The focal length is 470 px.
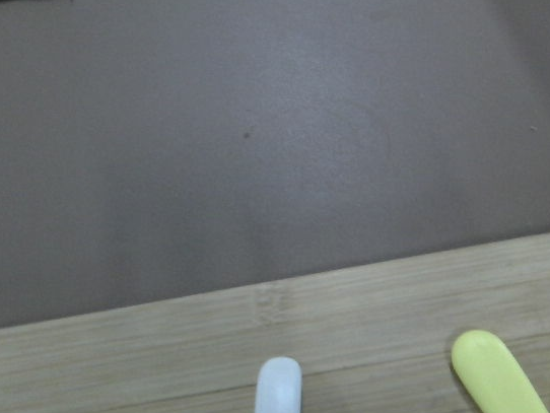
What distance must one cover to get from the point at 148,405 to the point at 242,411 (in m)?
0.04

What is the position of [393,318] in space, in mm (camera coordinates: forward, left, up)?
(194, -49, -47)

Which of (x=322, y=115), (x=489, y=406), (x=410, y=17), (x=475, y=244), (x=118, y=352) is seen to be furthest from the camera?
(x=410, y=17)

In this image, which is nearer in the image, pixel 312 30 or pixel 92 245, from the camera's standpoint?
pixel 92 245

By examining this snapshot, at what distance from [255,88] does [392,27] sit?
0.09m

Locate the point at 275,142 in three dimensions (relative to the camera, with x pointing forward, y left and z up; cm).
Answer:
(25.3, 0.0, 3.4)

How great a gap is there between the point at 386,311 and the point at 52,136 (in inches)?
7.97

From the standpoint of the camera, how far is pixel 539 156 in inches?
9.33

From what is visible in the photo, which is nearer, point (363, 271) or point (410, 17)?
point (363, 271)

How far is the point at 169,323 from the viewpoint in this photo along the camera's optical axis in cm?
20.2

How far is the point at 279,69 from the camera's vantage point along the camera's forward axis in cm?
27.2

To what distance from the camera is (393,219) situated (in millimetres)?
230

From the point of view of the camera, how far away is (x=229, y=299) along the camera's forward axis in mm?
204

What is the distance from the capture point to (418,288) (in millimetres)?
199

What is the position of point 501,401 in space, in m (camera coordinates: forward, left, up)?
(0.170, -0.084, -0.072)

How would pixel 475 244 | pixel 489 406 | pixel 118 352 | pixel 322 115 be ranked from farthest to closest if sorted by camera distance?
pixel 322 115 > pixel 475 244 > pixel 118 352 > pixel 489 406

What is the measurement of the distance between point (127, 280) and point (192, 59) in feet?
0.44

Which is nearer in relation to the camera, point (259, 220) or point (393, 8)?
point (259, 220)

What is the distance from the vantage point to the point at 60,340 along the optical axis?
203 millimetres

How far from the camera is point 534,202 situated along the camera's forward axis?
22.7 centimetres

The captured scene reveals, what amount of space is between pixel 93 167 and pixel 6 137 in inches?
2.27

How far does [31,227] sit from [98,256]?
1.61 inches

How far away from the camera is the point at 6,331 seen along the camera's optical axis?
0.677 feet
